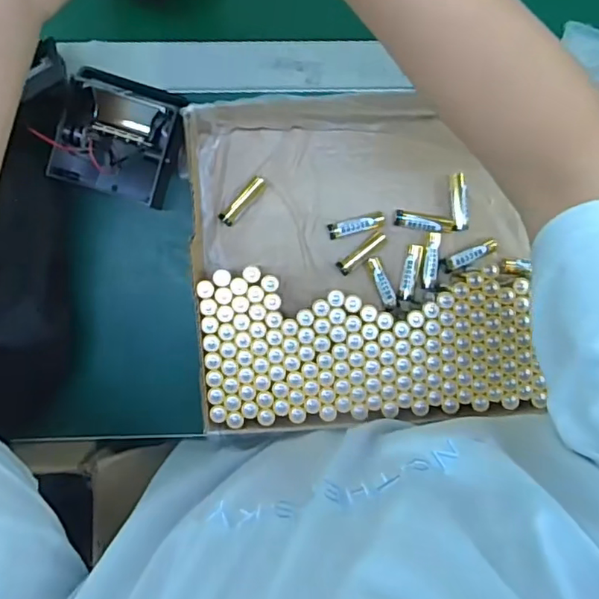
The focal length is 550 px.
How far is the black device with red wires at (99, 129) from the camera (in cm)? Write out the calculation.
Edges: (30, 129), (174, 172)
Real size ≈ 12.1 cm
Apparent size = √((174 − 30)² + (172 − 129)²) = 150 px
Distance = focal length × real size ÷ apparent size = 550 × 12.1 ÷ 150 = 44.4 cm
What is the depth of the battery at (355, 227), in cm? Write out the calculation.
Edges: (328, 232), (384, 218)
Real size ≈ 5.0 cm
Apparent size = √((384 − 328)² + (232 − 218)²) = 58 px
Distance = focal length × real size ÷ apparent size = 550 × 5.0 ÷ 58 = 47.4 cm
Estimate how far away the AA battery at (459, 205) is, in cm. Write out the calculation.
Edges: (457, 173), (461, 231)
Real size ≈ 5.0 cm
Apparent size = √((461 − 457)² + (231 − 173)²) = 58 px
Distance = focal length × real size ÷ apparent size = 550 × 5.0 ÷ 58 = 47.4 cm
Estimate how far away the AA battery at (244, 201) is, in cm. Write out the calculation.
Edges: (263, 178), (222, 223)
Real size ≈ 5.1 cm
Apparent size = √((263 − 222)² + (223 − 178)²) = 61 px
Distance = focal length × real size ÷ apparent size = 550 × 5.1 ÷ 61 = 46.0 cm
